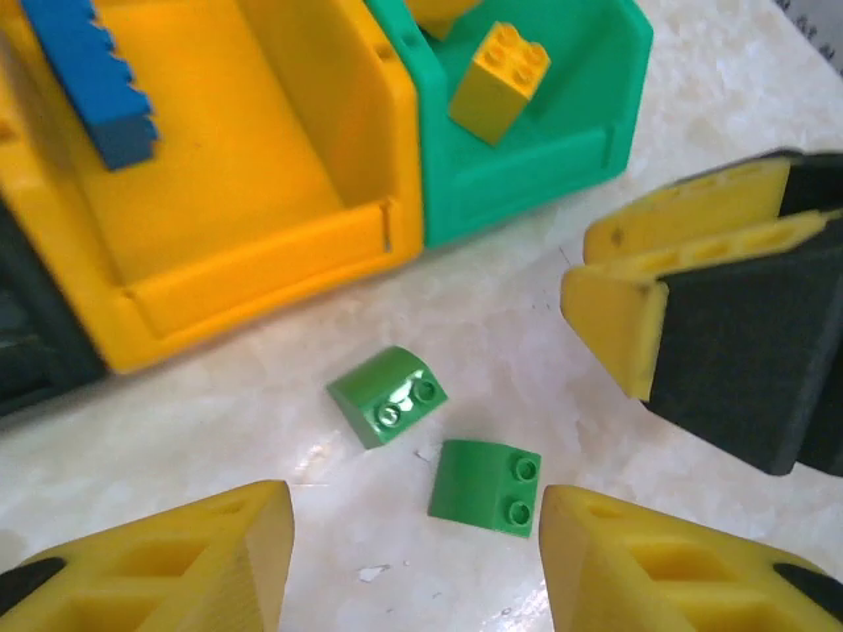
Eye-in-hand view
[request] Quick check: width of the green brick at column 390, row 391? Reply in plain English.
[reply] It's about 37 millimetres across.
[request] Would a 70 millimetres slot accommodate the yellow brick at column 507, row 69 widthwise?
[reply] yes
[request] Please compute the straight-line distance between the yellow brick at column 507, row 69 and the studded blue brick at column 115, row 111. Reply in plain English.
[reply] About 165 millimetres, straight-line.
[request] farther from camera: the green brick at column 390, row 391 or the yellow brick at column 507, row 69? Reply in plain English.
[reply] My answer is the yellow brick.
